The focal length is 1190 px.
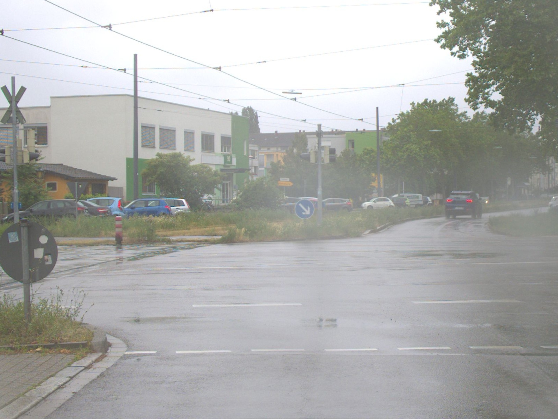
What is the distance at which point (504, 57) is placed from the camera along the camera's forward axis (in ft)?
172

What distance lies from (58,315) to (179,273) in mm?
8746

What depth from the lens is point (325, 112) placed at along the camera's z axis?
36.0 m

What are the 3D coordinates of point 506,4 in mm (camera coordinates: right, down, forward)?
(9729, -8719, 50993)

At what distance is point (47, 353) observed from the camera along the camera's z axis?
10720 millimetres

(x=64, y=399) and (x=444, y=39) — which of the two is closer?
(x=64, y=399)

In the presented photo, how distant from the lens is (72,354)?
10712mm

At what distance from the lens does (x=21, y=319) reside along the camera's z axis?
11321mm

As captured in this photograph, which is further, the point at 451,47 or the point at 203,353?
the point at 451,47

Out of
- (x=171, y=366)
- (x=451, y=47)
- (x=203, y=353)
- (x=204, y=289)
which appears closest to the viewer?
(x=171, y=366)

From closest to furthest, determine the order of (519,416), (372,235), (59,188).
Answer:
(519,416)
(372,235)
(59,188)

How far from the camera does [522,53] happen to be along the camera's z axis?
49331mm

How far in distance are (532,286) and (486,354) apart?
776 centimetres

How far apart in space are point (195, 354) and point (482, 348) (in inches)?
109

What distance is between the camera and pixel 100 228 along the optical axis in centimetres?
4236

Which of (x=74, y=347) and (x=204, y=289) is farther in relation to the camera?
(x=204, y=289)

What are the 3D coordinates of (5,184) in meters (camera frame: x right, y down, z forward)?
(-15.79, -1.42, 69.25)

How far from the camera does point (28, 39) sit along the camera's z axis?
9.36m

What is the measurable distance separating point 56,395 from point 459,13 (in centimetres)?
4795

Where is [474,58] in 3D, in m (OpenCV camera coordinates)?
(8.85, -6.80, 54.07)

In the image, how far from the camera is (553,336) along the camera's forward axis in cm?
1226

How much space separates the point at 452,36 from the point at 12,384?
4791 cm

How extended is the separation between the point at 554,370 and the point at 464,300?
20.7 ft
